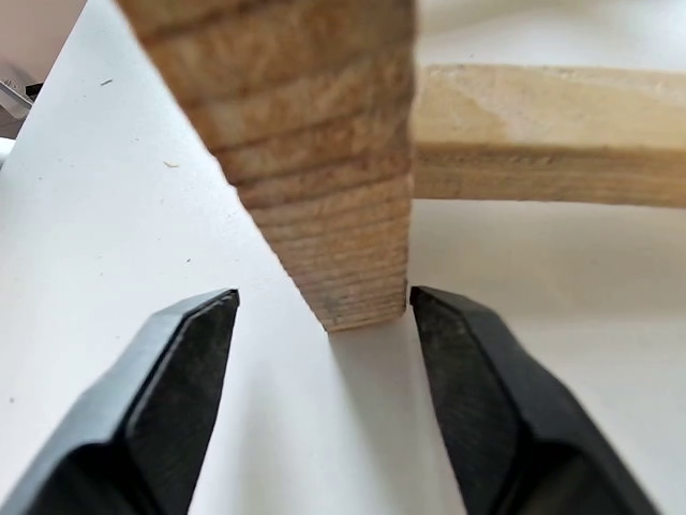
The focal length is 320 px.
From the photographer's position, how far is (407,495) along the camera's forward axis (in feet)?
0.266

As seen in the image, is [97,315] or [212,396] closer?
[212,396]

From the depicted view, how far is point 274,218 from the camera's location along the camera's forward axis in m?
0.056

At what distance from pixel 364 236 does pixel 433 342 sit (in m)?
0.039

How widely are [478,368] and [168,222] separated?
0.421ft

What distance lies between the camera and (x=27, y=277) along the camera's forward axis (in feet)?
0.427

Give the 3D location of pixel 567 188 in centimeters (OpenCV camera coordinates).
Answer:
(6.3, -2.4, 8.9)

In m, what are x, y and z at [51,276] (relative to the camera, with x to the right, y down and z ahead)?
(-0.113, 0.000, 0.129)

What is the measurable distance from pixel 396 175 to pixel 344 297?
39 mm

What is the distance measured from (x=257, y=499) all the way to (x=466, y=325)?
6.9 cm

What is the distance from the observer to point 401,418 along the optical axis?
3.54 inches

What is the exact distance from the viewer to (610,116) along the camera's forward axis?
0.268 ft

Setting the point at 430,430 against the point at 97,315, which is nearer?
the point at 430,430

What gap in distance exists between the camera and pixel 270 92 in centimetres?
3.6

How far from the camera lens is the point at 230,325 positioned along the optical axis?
0.301ft

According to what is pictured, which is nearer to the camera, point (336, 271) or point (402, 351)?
point (336, 271)

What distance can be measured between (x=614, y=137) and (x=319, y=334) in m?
0.094

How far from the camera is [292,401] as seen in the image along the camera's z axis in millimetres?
96

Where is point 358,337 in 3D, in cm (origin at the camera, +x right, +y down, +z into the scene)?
(0.7, 1.9, 10.3)

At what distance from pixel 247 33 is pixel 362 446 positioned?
91 mm

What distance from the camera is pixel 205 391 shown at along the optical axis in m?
0.074
